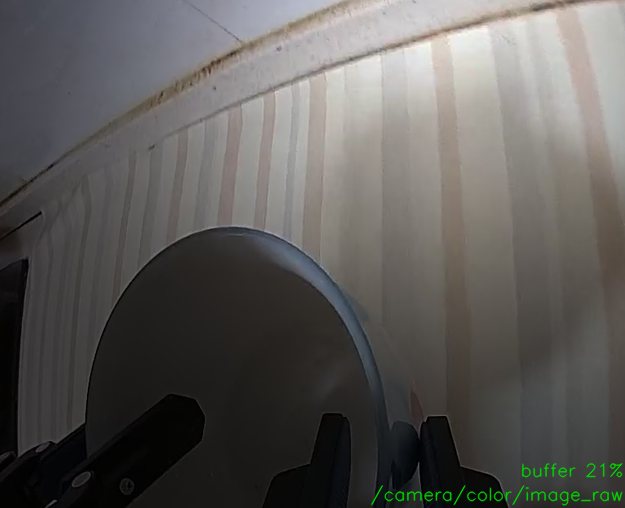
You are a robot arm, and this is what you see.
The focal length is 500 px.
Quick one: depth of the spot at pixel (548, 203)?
around 226 millimetres
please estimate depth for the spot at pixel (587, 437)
around 190 millimetres
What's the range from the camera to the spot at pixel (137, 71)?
around 359 millimetres
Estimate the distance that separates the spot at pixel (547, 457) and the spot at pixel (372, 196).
around 169 millimetres
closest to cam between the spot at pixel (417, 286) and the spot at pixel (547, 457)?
the spot at pixel (547, 457)
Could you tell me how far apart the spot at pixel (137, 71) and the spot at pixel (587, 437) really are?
around 381 millimetres
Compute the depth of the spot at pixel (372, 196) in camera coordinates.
around 288 millimetres
